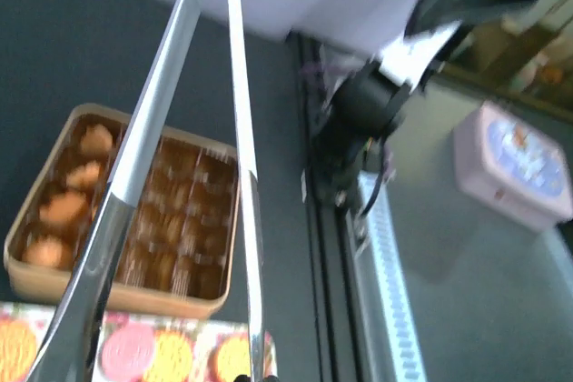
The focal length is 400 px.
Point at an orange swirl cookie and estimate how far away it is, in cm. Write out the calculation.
Position in the image: (167, 373)
Opposite edges: (153, 358), (190, 369)
Size in pixels = sqrt((190 - 153)^2 + (369 - 358)^2) = 39 px
Physical size: about 3.3 cm
Distance from the camera = focal length * physical size / size in pixels = 400 * 3.3 / 39 = 33.8 cm
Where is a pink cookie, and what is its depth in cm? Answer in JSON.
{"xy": [130, 345], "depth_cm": 32.6}
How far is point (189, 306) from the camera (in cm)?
32.4
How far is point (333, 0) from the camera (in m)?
0.722
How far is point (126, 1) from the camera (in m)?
0.622
